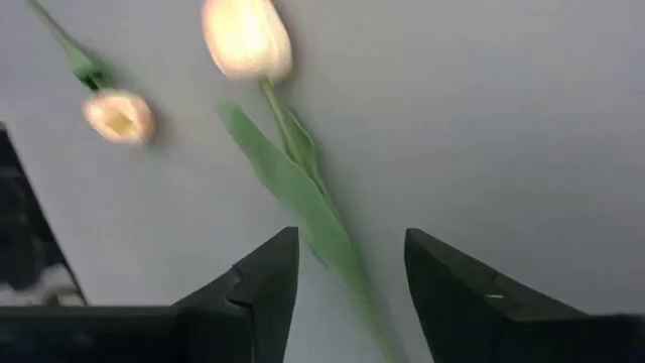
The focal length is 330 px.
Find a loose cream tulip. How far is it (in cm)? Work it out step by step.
Location: (247, 37)
Endpoints: (205, 41), (290, 41)
Size in the image = 290 - 205 = 85 px
True size ≈ 3.6 cm
Distance from the camera = focal length · true size / size in the image = 330 · 3.6 / 85 = 14.0 cm
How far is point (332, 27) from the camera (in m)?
0.133
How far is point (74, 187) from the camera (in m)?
0.305
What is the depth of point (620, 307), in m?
0.096
